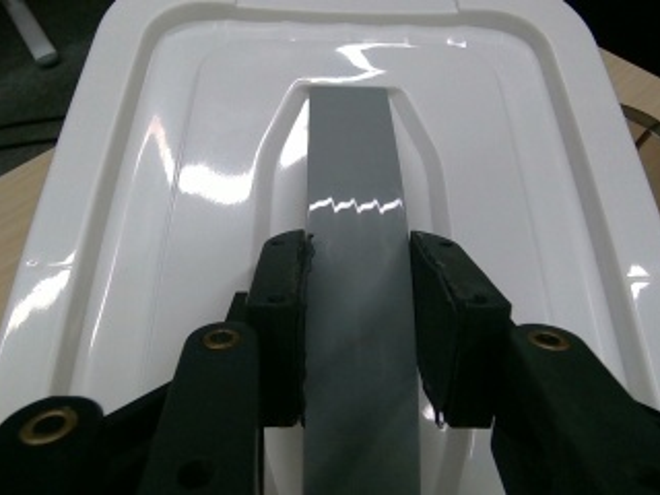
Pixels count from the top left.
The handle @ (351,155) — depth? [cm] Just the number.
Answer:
11.2
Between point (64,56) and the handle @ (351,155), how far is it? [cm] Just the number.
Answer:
169.3
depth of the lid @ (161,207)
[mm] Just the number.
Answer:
115
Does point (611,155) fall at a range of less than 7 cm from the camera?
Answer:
no
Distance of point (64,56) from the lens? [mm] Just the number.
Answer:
1433
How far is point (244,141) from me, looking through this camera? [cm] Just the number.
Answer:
12.6
